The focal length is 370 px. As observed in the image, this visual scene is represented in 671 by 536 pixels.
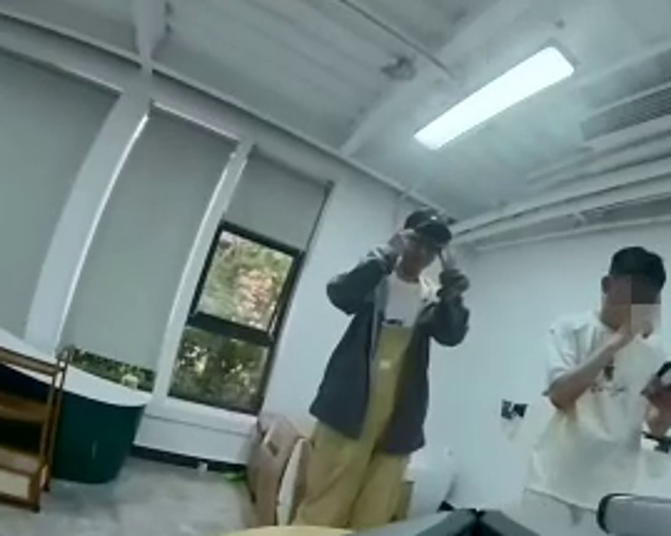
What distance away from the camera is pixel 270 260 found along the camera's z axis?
11.089 ft

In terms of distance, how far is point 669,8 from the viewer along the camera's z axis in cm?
109.1

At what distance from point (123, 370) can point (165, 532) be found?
148.1 cm

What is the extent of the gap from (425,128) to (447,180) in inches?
44.64

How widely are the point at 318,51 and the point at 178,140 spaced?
1406 mm

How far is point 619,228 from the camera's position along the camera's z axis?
7.204ft

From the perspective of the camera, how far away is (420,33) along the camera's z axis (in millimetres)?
1985

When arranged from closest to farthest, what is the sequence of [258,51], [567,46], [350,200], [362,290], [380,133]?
1. [362,290]
2. [567,46]
3. [258,51]
4. [380,133]
5. [350,200]

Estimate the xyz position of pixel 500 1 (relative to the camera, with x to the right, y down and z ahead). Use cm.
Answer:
(60.4, -118.4, 138.5)

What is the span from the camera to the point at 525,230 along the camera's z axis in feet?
10.175

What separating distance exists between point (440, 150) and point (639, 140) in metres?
1.547

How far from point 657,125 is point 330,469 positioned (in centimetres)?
225.5

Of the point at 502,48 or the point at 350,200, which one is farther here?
the point at 350,200

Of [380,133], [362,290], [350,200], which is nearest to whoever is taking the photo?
[362,290]

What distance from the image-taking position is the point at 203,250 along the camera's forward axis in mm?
3145

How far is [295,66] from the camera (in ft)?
8.743

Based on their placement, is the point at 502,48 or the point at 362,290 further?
the point at 502,48

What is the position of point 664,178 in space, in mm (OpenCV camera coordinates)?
(1831, -623, 1635)

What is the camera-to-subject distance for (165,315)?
303.1 centimetres

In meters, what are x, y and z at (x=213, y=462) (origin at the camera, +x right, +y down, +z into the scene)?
(-1.005, 1.420, 2.737)

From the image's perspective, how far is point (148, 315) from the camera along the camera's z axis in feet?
9.810

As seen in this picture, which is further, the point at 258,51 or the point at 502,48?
the point at 258,51

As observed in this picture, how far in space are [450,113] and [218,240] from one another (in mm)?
2090
